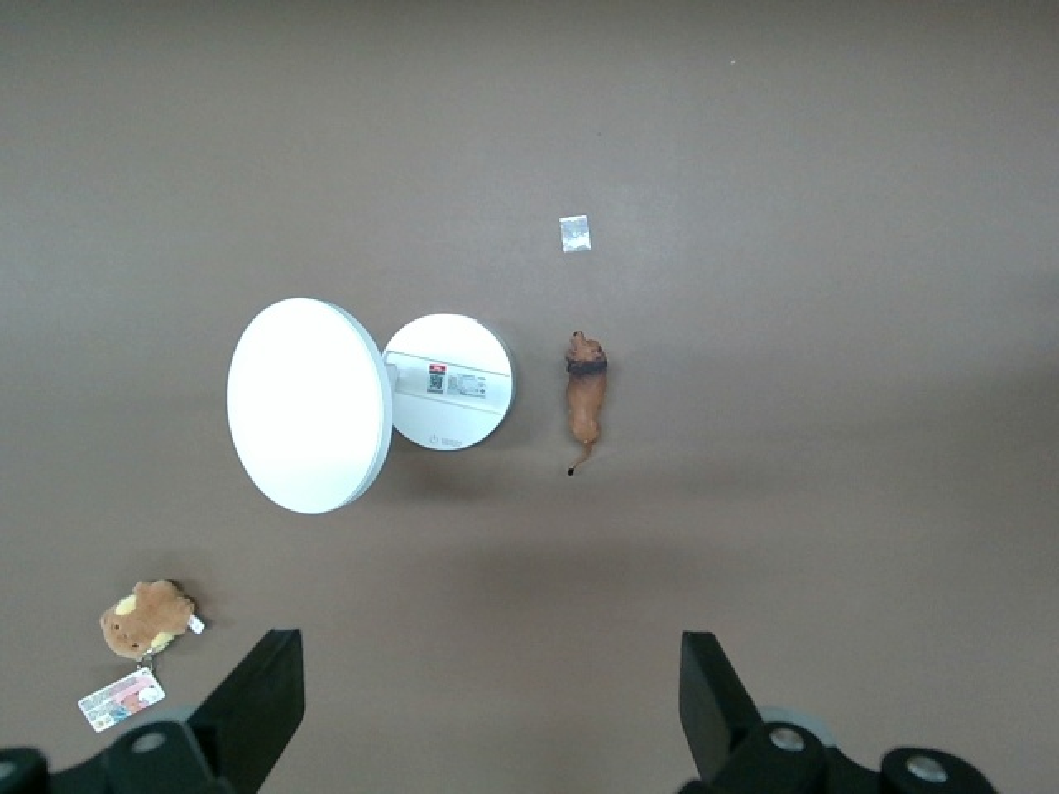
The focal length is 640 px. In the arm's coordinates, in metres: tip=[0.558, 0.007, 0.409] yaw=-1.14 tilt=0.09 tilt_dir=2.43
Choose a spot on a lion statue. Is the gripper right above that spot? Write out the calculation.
Lion statue: pixel (583, 399)
Spot straight below the gripper: (561, 415)
Error right in the image ≈ 0.020 m
Error up in the image ≈ 0.020 m
Image right, in the arm's axes = (cos(yaw), sin(yaw)) = (cos(-1.14), sin(-1.14)) = (0.418, -0.909)
Image up, in the arm's axes = (-sin(yaw), cos(yaw)) = (0.909, 0.418)
Move = error right * image right + error up * image up = 0.020 * (0.418, -0.909) + 0.020 * (0.909, 0.418) = (0.027, -0.010) m
New position = tip + move = (0.558, 0.007) + (0.027, -0.010) = (0.585, -0.003) m
Length of the move = sqrt(0.027^2 + (-0.010)^2) = 0.029 m
Lined up (within 0.02 m)? 0.029 >= 0.02, so no
